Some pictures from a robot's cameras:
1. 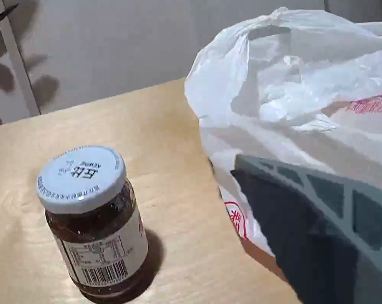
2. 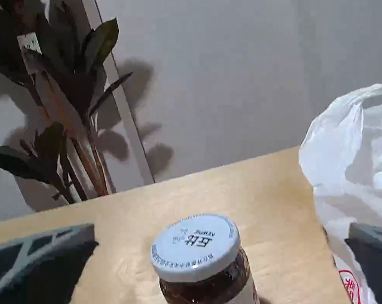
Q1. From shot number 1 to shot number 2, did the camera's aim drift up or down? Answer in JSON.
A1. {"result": "up"}

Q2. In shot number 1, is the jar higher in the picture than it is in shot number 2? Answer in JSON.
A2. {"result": "yes"}

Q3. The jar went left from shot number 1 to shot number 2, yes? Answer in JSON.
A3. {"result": "no"}

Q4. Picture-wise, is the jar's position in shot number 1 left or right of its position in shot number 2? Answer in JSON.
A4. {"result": "left"}

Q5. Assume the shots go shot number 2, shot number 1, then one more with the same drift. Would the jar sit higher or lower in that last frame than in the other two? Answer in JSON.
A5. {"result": "higher"}

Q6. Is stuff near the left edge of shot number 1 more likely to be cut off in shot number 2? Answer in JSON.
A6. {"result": "no"}

